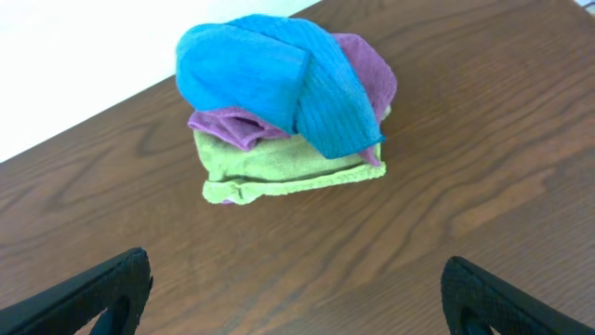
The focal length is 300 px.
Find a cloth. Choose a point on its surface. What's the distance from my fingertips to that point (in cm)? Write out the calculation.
Where the fingertips would meet: at (294, 277), depth ≈ 9.5 cm
Cloth: at (263, 63), depth ≈ 25.3 cm
Ahead = object depth − fingertip depth = 25.3 − 9.5 = 15.8 cm
Right of the fingertips ≈ -2.6 cm
Down from the fingertips ≈ -12.1 cm
Total distance = √(ahead² + right² + down²) = √(15.8² + (-2.6)² + (-12.1)²) = 20.1 cm
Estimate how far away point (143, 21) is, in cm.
37.5
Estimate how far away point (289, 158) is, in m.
0.277
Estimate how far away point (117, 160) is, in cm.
39.3
